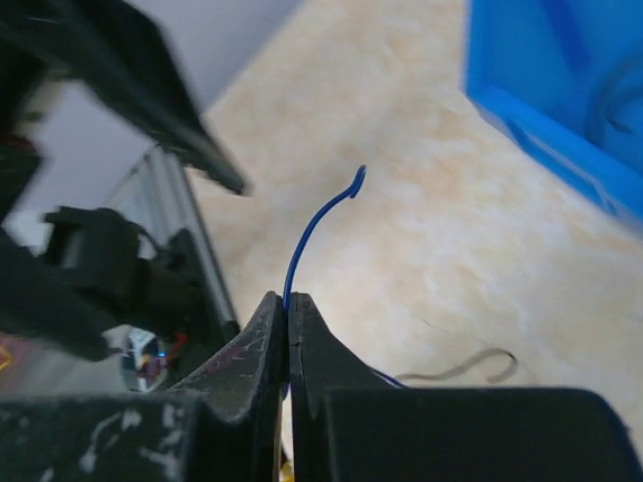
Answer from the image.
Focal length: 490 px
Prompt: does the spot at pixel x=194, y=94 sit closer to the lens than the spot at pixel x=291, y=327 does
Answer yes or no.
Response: no

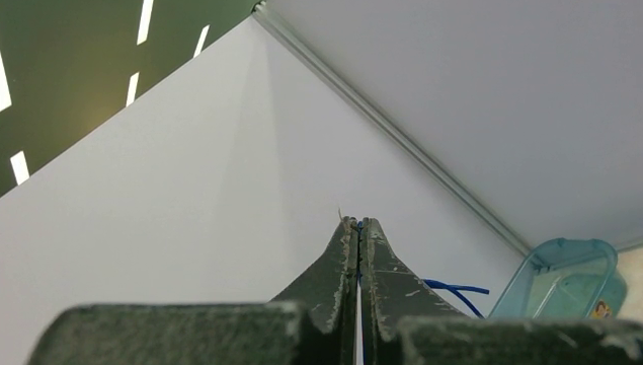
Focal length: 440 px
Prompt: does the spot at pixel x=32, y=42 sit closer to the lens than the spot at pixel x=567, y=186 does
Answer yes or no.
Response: no

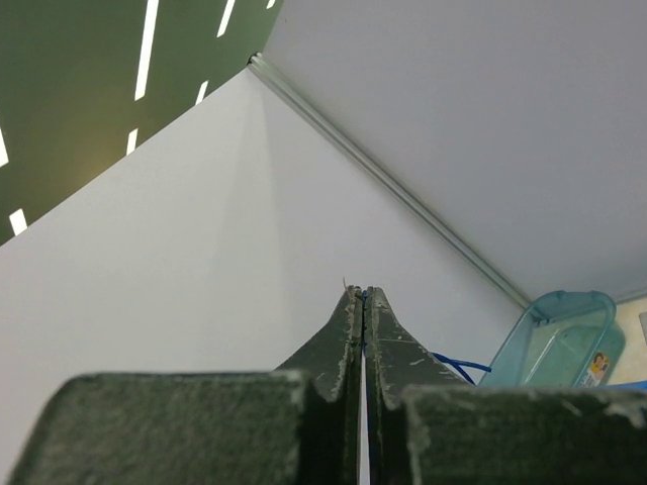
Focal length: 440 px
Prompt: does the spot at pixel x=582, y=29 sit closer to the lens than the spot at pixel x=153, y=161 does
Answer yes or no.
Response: yes

